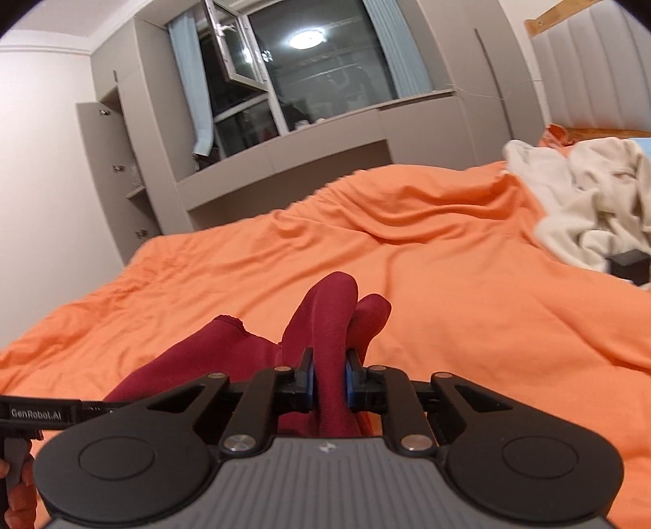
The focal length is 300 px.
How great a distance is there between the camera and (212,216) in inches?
79.03

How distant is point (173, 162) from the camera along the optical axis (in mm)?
1760

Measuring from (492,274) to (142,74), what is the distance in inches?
94.07

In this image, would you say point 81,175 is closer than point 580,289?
No

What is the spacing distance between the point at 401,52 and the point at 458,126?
784 mm

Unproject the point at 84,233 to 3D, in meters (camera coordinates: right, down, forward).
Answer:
(-1.626, -0.319, 1.510)

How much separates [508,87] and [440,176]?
1290mm

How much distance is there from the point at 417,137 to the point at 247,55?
1554mm

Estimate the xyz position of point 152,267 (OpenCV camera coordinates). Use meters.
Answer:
(-0.769, -0.062, 1.163)

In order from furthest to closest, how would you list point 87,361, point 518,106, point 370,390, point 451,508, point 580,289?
point 518,106, point 87,361, point 580,289, point 370,390, point 451,508

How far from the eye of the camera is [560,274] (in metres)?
0.27

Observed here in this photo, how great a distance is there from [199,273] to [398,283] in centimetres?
74.7

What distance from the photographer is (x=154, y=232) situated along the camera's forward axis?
7.055 ft

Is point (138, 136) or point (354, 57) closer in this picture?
point (138, 136)

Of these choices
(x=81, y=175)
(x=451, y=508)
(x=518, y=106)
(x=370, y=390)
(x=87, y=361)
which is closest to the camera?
(x=451, y=508)

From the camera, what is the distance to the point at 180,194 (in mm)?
1803

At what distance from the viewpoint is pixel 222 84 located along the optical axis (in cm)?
193.2

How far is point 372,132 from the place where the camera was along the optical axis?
1.50 meters

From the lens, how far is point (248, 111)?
7.234 ft

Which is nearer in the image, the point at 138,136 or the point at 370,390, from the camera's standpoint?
the point at 370,390

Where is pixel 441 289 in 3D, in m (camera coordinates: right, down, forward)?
(0.140, 0.010, 0.358)

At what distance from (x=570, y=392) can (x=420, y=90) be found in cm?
210.9

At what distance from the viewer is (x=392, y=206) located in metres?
0.70
